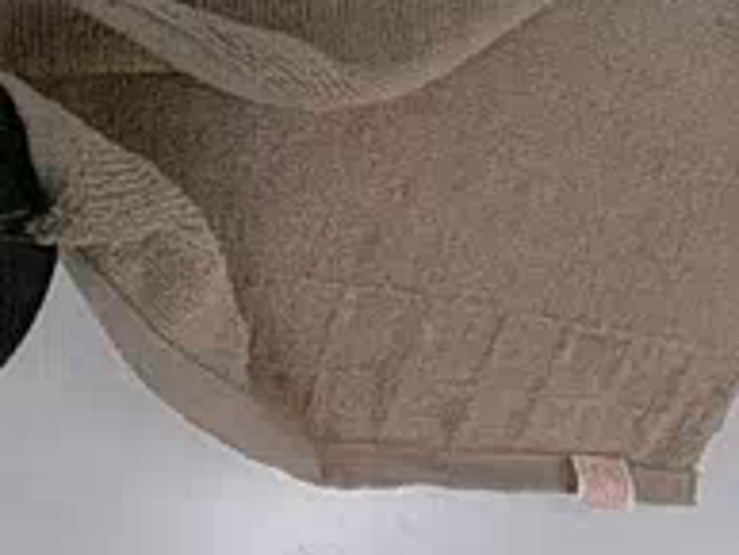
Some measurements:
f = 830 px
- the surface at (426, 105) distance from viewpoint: 27 centimeters
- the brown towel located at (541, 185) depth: 29 centimeters
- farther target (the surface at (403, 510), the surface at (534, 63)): the surface at (403, 510)
